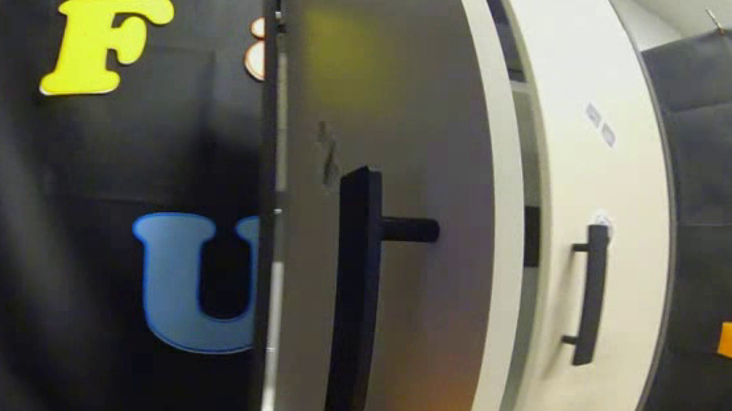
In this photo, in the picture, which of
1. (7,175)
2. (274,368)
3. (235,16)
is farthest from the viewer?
(235,16)

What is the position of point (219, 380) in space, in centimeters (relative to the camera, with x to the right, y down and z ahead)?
(-26.5, 38.7, 71.6)

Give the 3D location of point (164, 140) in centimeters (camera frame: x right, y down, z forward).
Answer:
(-38.3, -15.3, 74.5)

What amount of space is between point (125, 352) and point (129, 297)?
128 mm

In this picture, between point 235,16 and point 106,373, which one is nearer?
point 106,373

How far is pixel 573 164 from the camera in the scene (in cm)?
40.8

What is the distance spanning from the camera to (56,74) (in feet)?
2.180

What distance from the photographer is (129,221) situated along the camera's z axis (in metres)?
0.697

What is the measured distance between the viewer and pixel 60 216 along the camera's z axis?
2.109ft

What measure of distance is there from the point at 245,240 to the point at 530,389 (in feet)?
1.924

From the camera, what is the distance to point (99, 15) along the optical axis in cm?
72.5

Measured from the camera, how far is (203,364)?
71.0 cm

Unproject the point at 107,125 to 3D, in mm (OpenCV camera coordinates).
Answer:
(-493, -194, 705)

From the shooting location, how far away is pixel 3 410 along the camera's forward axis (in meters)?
0.524

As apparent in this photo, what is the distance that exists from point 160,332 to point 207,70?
0.618 m

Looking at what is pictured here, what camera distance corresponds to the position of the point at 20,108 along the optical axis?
62.0cm

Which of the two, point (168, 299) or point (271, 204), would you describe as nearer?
point (271, 204)

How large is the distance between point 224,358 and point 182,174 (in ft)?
1.374

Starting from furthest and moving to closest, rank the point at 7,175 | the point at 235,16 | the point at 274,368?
the point at 235,16
the point at 7,175
the point at 274,368

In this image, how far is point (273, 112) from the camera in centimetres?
36.4

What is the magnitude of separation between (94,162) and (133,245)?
0.207m

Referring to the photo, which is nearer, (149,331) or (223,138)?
(149,331)

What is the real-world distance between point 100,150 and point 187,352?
488 millimetres
